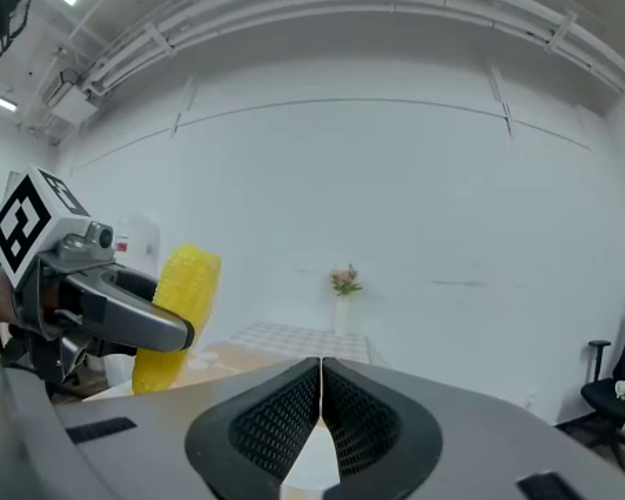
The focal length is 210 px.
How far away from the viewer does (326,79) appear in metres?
1.16

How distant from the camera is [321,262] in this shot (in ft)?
3.55

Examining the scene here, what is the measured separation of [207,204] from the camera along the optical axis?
1.27 m

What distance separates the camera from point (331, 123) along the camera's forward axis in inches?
44.31

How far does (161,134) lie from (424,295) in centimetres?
229.2

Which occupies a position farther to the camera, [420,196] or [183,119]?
[183,119]

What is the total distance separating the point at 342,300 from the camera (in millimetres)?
994

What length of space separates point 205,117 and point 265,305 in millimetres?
1438

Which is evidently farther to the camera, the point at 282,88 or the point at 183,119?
the point at 183,119

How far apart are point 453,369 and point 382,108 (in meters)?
1.55

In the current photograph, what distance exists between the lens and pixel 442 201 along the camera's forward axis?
3.146 ft

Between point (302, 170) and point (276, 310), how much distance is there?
2.626 ft

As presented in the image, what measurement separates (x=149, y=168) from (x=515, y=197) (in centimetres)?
260.8

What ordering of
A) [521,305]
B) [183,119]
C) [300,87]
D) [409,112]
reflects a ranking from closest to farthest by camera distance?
[521,305] < [409,112] < [300,87] < [183,119]

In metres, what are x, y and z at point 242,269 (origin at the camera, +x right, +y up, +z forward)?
(-0.403, -0.111, 1.181)

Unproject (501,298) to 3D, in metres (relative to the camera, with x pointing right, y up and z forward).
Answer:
(1.001, -0.259, 0.839)

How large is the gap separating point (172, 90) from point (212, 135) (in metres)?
0.96

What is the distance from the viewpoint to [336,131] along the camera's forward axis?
1114 millimetres

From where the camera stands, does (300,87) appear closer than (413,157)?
No

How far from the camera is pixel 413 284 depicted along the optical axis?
96.8 centimetres

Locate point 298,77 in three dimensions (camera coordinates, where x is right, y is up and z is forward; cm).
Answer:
(-12.2, 119.9, 121.4)

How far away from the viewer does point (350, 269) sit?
3.088ft

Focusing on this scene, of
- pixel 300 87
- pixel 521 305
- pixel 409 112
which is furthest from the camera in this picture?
pixel 300 87
